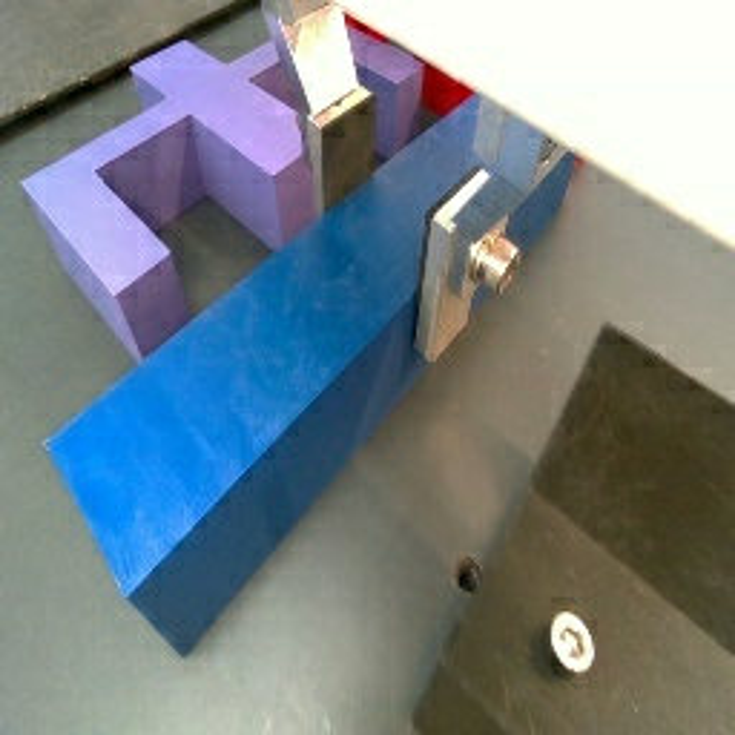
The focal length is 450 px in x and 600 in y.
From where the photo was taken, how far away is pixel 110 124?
0.238 meters

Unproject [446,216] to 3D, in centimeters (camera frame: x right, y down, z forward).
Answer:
(2.4, -3.2, 12.3)

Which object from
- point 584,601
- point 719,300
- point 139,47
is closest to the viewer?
point 584,601

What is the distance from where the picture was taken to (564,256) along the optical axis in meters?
0.189

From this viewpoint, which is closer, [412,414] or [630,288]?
[412,414]

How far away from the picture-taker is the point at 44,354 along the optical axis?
0.533 ft

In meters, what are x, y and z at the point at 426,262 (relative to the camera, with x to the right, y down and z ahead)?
(0.020, -0.024, 0.133)

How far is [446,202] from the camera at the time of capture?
5.00 inches

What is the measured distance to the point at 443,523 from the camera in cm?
13.2

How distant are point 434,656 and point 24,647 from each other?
4.17 inches

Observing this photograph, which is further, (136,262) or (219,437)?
(136,262)

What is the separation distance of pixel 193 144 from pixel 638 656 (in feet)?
0.673

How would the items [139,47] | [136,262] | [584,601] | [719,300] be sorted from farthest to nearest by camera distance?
1. [139,47]
2. [719,300]
3. [136,262]
4. [584,601]

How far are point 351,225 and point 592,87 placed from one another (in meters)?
0.103

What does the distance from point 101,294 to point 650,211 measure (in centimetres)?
22.9

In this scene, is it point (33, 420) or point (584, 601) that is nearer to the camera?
point (584, 601)

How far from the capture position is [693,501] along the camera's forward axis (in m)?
0.111

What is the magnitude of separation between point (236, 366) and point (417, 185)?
8.9 centimetres

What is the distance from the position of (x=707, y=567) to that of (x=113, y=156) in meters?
0.213

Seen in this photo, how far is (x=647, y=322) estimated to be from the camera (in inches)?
6.72

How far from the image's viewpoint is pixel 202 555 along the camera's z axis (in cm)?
11.2

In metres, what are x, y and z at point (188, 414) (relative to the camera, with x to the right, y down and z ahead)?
(-0.045, 0.009, 0.118)

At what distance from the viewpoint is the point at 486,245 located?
0.399 ft
